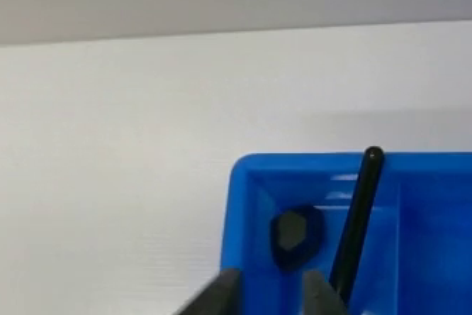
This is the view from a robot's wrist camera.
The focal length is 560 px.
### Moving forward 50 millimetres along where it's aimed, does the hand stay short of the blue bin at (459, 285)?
yep

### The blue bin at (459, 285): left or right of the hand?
right

